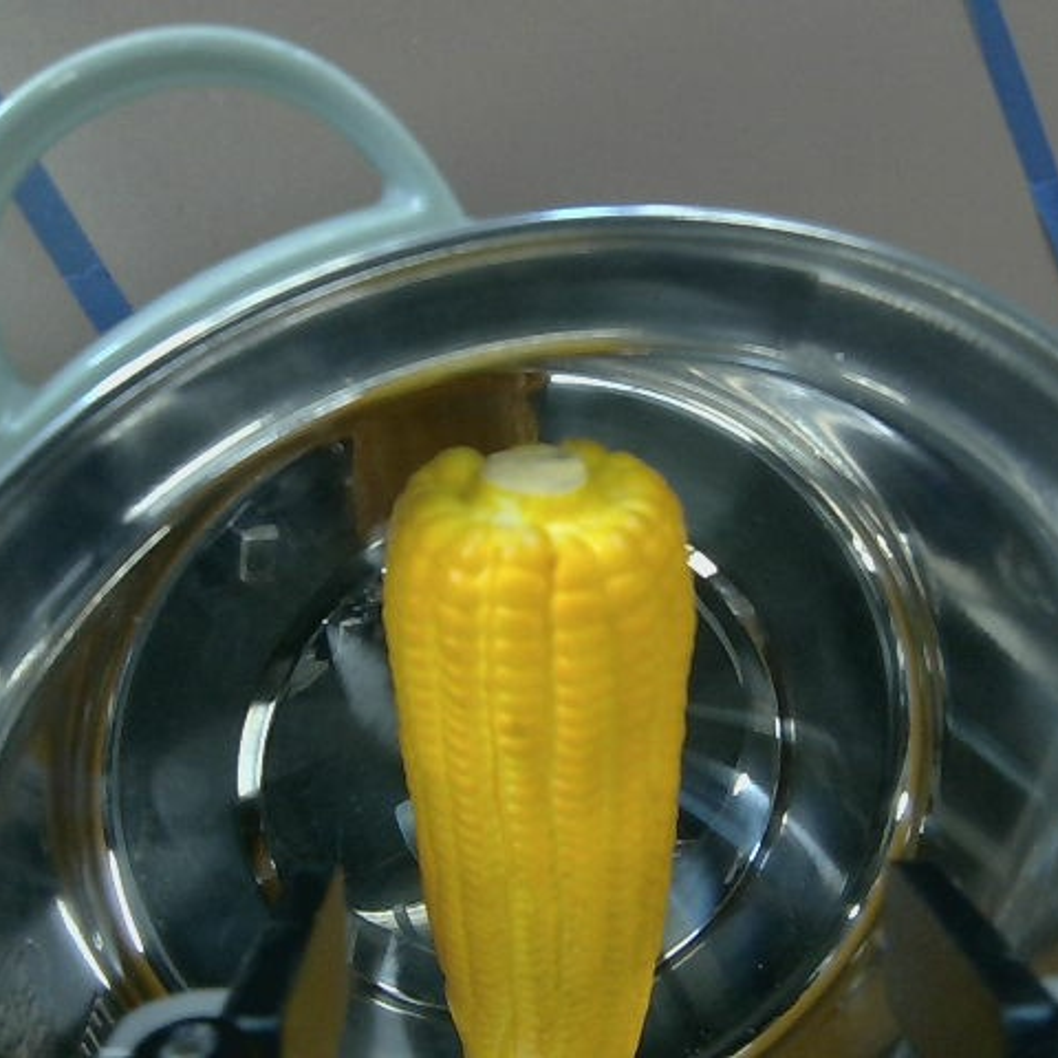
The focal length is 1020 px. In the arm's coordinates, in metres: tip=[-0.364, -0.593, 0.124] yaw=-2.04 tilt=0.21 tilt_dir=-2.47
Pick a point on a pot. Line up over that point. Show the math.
Pot: at (113, 710)
Spot straight below the gripper: (581, 846)
Error right in the image: about -0.085 m
Error up in the image: about 0.012 m
Image right, in the arm's axes = (cos(yaw), sin(yaw)) = (cos(-2.04), sin(-2.04)) = (-0.452, -0.892)
Image up, in the arm's axes = (-sin(yaw), cos(yaw)) = (0.892, -0.452)
Move = error right * image right + error up * image up = -0.085 * (-0.452, -0.892) + 0.012 * (0.892, -0.452) = (0.049, 0.070) m
New position = tip + move = (-0.364, -0.593) + (0.049, 0.070) = (-0.315, -0.523) m
Distance to move = sqrt(0.049^2 + 0.070^2) = 0.085 m
Lined up before moving (within 0.02 m)? 0.085 >= 0.02, so no
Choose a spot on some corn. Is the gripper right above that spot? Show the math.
Corn: at (538, 589)
Spot straight below the gripper: (581, 846)
Error right in the image: about -0.009 m
Error up in the image: about 0.048 m
Image right, in the arm's axes = (cos(yaw), sin(yaw)) = (cos(-2.04), sin(-2.04)) = (-0.452, -0.892)
Image up, in the arm's axes = (-sin(yaw), cos(yaw)) = (0.892, -0.452)
Move = error right * image right + error up * image up = -0.009 * (-0.452, -0.892) + 0.048 * (0.892, -0.452) = (0.047, -0.014) m
New position = tip + move = (-0.364, -0.593) + (0.047, -0.014) = (-0.317, -0.607) m
Distance to move = sqrt(0.047^2 + (-0.014)^2) = 0.049 m
Lined up (within 0.02 m)? 0.049 >= 0.02, so no
